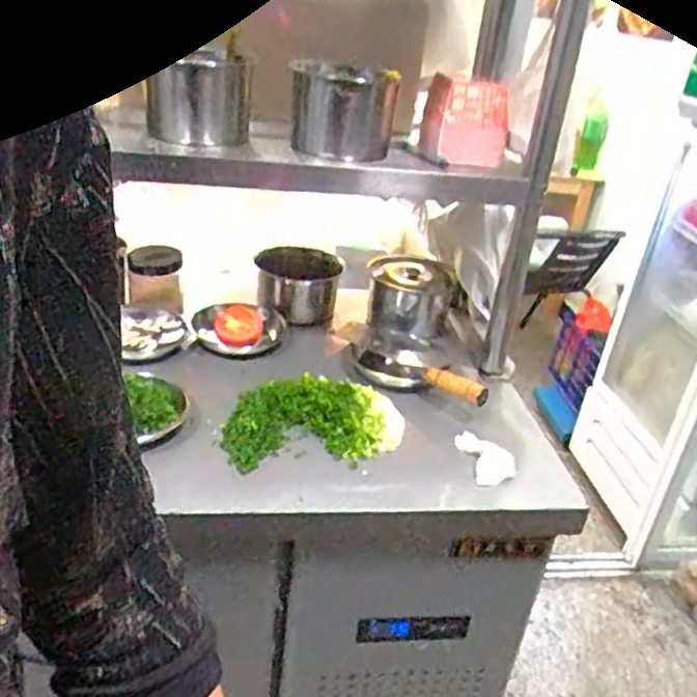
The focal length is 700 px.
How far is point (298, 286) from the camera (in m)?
1.11
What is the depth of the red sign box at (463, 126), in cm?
98.0
